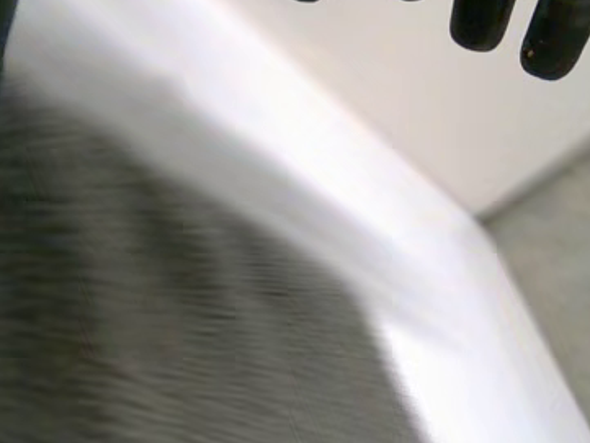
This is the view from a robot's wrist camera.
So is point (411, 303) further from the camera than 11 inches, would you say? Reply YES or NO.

YES.

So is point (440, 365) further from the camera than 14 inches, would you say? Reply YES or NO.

YES.

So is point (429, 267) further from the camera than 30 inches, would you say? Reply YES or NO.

NO.

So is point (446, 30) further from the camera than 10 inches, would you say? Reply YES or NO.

YES.

